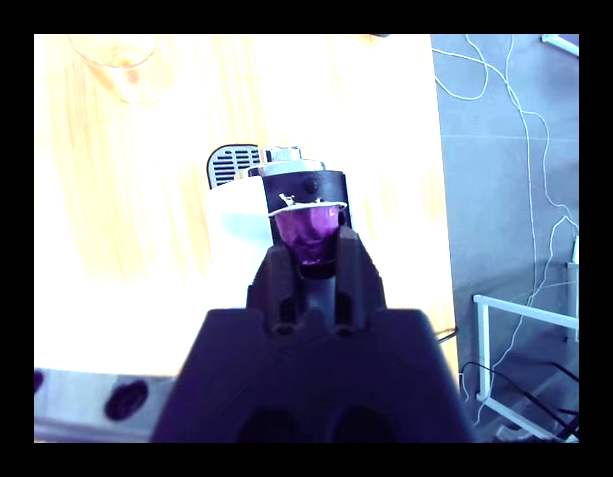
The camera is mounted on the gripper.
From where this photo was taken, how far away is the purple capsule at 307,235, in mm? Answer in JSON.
{"answer_mm": 112}

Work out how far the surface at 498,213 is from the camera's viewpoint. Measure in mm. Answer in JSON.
{"answer_mm": 1677}

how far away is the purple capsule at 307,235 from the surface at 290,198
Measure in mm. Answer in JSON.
{"answer_mm": 31}

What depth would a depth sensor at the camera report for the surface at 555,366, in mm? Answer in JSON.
{"answer_mm": 2130}

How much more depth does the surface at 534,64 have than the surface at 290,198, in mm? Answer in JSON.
{"answer_mm": 1640}

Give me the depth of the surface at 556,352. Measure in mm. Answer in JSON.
{"answer_mm": 2118}

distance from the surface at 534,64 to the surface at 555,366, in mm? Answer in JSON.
{"answer_mm": 2453}

